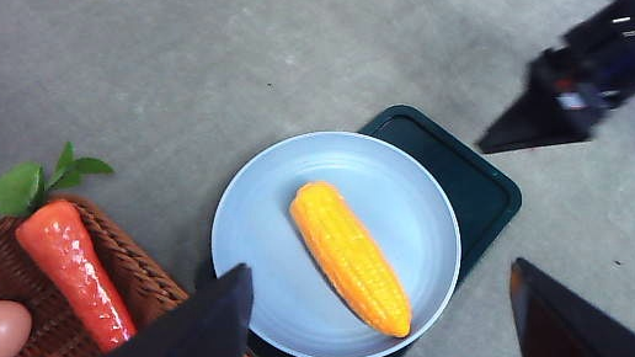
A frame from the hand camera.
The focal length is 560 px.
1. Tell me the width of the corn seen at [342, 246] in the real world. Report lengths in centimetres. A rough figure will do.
5 centimetres
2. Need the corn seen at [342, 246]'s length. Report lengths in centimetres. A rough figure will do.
14 centimetres
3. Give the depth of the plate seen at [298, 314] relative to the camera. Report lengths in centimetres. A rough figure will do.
44 centimetres
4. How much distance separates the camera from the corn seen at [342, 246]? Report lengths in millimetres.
437 millimetres
